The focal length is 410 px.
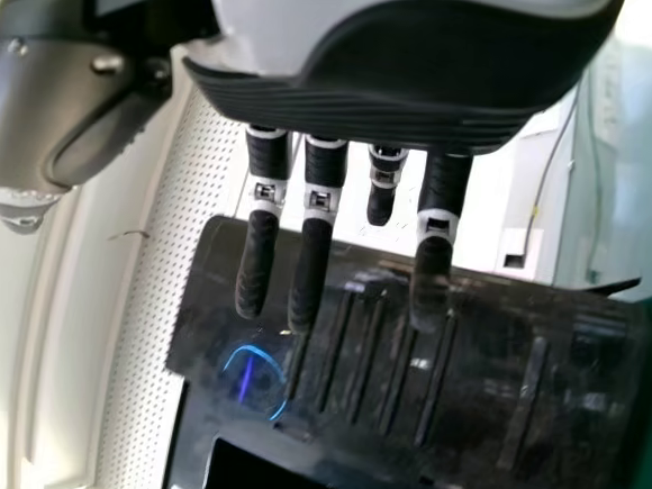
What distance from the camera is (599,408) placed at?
14.9cm

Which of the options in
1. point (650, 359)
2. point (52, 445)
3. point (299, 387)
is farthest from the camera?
point (52, 445)

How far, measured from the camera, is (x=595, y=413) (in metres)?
0.149

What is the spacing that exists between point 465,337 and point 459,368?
14mm

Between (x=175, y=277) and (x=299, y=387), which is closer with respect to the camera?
(x=299, y=387)

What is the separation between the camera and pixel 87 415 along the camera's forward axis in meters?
0.928

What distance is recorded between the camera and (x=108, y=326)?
98.5cm

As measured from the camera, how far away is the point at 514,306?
0.572ft

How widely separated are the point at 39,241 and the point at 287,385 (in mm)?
862

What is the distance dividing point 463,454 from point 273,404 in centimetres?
9.8

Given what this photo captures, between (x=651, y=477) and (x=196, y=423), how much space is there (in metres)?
0.253

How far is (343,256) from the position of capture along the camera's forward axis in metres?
0.210

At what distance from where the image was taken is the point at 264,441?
0.713ft

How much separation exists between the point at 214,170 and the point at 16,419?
80.2 centimetres

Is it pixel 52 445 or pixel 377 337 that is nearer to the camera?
pixel 377 337

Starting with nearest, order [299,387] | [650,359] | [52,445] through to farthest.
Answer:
[650,359], [299,387], [52,445]

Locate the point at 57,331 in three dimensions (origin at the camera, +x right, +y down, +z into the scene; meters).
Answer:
(-0.621, 0.205, 0.823)

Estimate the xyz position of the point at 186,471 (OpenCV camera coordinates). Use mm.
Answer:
(-95, 153, 243)

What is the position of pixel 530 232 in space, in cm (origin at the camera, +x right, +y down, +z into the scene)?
(34.1, -1.8, 63.6)

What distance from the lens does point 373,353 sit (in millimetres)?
191

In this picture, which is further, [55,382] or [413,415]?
[55,382]

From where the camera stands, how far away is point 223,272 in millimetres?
229

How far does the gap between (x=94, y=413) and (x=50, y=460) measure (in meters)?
0.188
